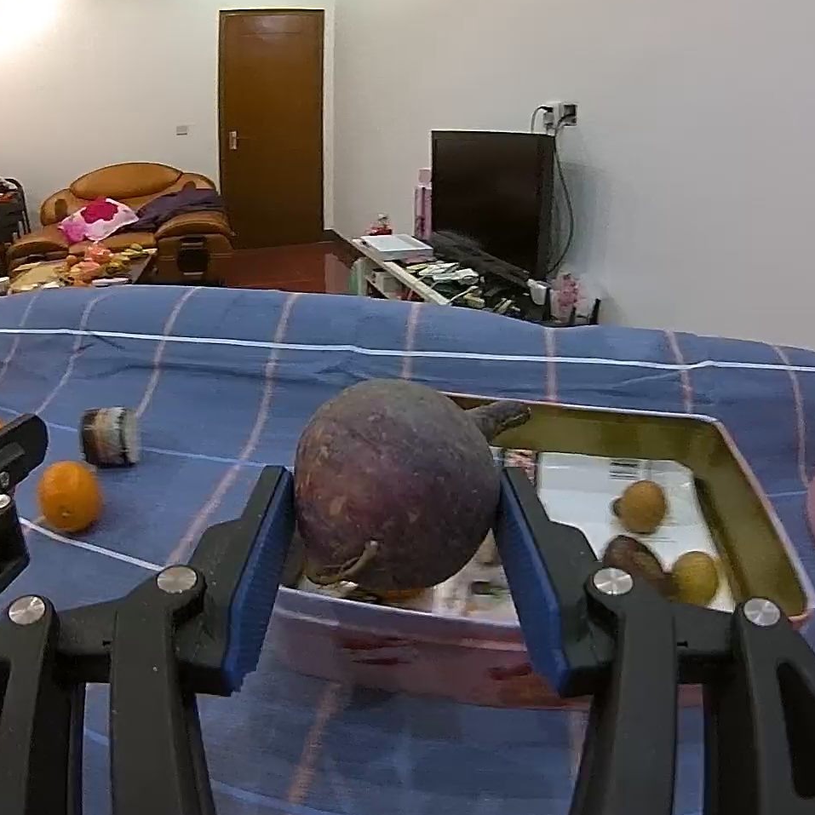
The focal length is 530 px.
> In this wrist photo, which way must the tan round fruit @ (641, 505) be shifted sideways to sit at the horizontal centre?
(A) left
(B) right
(A)
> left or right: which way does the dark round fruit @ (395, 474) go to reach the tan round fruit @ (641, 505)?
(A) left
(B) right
(B)
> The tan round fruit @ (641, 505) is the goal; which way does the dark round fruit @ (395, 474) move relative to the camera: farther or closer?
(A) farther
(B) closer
(A)
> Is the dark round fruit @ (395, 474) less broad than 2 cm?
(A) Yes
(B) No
(B)
